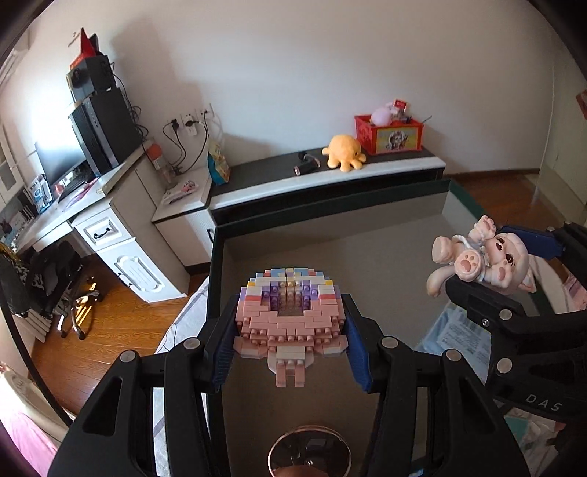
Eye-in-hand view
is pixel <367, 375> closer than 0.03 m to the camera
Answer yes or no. No.
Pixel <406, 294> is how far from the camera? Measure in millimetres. 189 mm.
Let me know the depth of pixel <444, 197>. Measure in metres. 0.230 m.
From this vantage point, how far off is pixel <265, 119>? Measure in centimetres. 103.8 cm.
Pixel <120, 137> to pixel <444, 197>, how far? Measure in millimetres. 1181 mm.
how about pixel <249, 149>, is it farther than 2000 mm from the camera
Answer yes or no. No.
